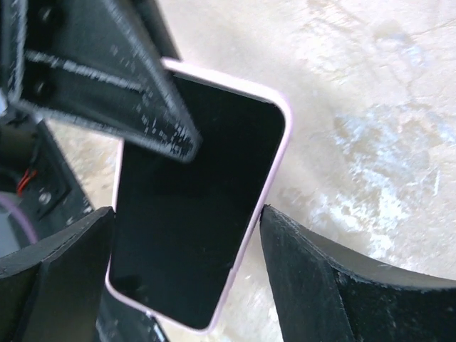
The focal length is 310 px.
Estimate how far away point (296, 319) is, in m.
0.098
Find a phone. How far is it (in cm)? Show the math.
Pixel: (189, 204)
Endpoints: (116, 164), (256, 220)
Size in pixels = √((256 − 116)² + (220 − 164)²) = 151 px
Actual size ≈ 7.4 cm
Depth = focal length × actual size / size in pixels = 310 × 7.4 / 151 = 15.2 cm
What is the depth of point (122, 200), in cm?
16.5
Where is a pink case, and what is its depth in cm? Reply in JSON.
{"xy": [226, 81], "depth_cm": 12.6}
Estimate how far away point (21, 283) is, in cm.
6.8
